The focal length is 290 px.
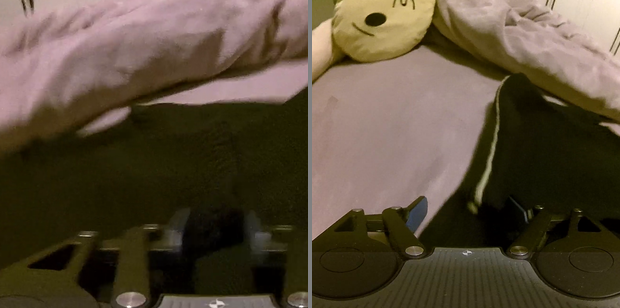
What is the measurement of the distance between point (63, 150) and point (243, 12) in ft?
0.942

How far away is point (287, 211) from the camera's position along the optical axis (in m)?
0.151

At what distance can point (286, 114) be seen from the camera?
22.2 cm

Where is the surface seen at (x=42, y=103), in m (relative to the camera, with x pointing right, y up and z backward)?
(-0.152, 0.066, -0.368)

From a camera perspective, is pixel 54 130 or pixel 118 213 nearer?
pixel 118 213

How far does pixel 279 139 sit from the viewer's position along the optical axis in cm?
20.4

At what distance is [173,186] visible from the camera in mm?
207

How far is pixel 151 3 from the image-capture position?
1.291 feet

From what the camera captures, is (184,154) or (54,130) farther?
(54,130)

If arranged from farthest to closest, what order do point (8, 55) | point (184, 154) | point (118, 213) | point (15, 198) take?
1. point (8, 55)
2. point (15, 198)
3. point (184, 154)
4. point (118, 213)

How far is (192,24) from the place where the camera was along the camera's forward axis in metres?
0.350

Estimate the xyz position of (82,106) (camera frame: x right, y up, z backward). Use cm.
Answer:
(-9.7, 6.2, -37.6)

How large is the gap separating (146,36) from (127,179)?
0.211 m

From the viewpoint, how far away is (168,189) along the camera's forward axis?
0.675 ft

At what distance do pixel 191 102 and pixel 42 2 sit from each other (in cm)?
202.3

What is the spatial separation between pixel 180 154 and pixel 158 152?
2.1cm

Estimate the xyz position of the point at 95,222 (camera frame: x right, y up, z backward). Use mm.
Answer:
(-43, -48, -201)

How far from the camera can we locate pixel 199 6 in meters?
0.357

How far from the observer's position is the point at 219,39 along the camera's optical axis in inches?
13.78

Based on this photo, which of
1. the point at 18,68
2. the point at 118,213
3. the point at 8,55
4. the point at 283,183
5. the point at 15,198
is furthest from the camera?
the point at 8,55

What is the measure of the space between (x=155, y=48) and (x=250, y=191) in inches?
9.68

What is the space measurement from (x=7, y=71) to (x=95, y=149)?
27.2 centimetres

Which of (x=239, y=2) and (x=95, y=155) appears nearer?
(x=95, y=155)
